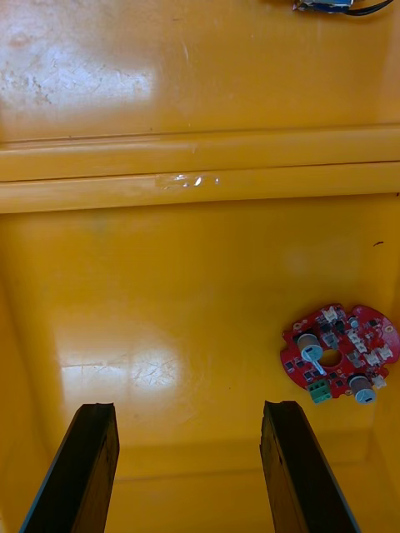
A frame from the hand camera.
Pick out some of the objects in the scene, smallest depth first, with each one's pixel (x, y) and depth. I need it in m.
1. yellow plastic bin: [182, 183], 0.161 m
2. red circuit board: [366, 341], 0.252 m

